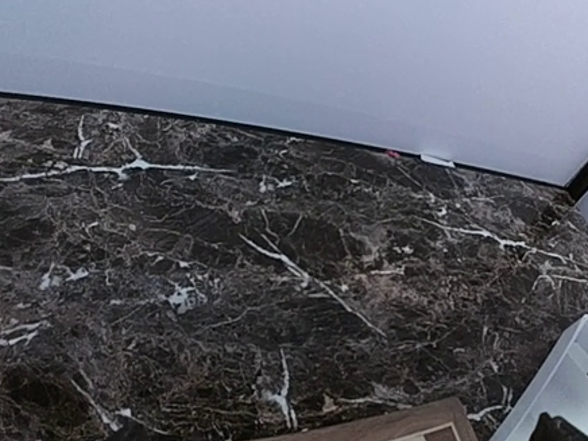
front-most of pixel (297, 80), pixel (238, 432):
pixel (238, 432)
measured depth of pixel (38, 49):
0.460 m
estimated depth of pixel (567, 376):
0.443 m
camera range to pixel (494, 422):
0.394 m
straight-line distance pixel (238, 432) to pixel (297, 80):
0.414 m
